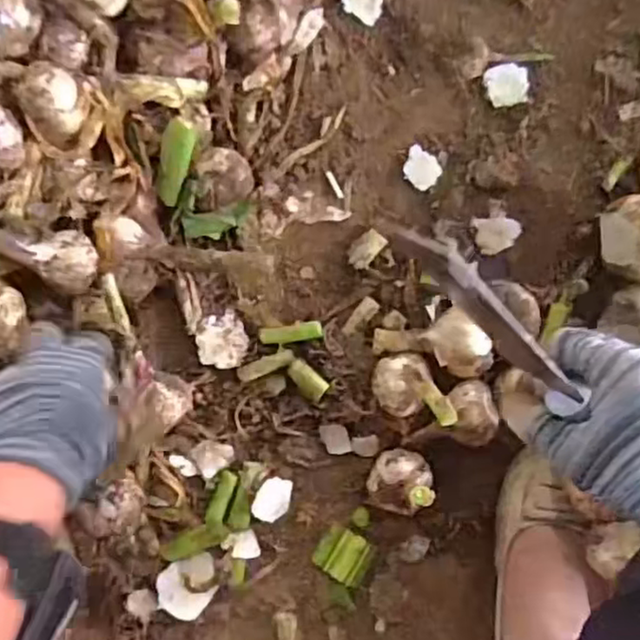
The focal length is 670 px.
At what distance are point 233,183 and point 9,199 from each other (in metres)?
0.148

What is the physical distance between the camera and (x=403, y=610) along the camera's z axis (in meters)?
0.521

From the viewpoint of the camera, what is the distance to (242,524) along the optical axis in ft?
1.666

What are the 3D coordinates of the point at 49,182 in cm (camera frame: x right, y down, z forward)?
(-18.5, -9.3, 46.9)

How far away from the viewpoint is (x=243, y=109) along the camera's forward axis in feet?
1.652

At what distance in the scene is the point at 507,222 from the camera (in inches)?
19.69

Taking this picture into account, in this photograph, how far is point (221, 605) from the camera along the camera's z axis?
20.31 inches

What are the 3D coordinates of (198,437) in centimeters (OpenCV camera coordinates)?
(-9.3, 9.1, 51.2)

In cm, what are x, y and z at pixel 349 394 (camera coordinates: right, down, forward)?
(2.3, 5.7, 50.1)

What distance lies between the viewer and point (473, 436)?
0.481 metres

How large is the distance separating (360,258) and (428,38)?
172 mm

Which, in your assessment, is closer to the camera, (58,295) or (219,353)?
(58,295)

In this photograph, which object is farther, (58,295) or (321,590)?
(321,590)

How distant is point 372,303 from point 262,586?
0.778 ft

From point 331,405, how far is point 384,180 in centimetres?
17.6

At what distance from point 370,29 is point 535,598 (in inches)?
16.79

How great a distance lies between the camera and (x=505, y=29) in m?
0.513

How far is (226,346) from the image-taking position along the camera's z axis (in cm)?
51.4

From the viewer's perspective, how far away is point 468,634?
522 millimetres

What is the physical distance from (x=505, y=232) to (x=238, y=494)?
0.285 metres
